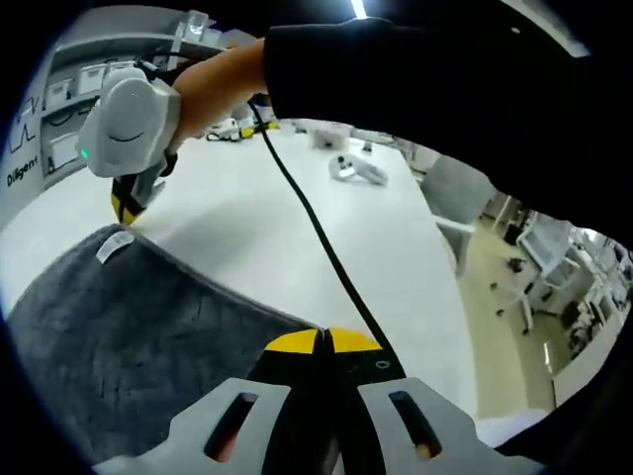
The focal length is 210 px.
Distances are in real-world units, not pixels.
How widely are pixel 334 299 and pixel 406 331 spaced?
0.203 feet

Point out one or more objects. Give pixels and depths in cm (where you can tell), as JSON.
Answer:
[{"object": "grey chair", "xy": [457, 203], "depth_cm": 63.9}, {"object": "white desk", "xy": [297, 227], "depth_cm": 23.7}, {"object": "black cable", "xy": [322, 237]}, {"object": "small white label", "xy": [116, 245]}, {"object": "grey towel", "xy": [129, 346]}]

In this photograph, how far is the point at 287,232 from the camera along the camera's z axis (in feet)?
0.74

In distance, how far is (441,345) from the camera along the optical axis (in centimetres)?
12.5

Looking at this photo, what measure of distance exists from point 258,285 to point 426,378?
141mm

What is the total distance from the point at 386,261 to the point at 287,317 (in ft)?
0.39

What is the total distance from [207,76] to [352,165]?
1.139 ft

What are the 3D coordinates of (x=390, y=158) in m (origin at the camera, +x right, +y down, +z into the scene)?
(0.292, -0.326, 0.806)

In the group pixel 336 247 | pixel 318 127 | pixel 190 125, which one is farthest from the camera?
pixel 318 127

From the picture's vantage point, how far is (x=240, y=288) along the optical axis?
149 mm

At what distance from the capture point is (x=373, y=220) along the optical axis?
0.931ft

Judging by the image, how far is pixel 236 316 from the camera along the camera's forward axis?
0.423 feet

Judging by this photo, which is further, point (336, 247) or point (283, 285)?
point (336, 247)

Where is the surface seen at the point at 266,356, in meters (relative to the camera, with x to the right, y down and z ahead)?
(-0.023, 0.051, 0.077)

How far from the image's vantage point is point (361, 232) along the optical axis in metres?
0.25

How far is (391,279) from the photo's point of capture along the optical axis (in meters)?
0.19

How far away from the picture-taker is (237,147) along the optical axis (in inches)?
23.16

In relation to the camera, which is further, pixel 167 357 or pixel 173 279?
pixel 173 279
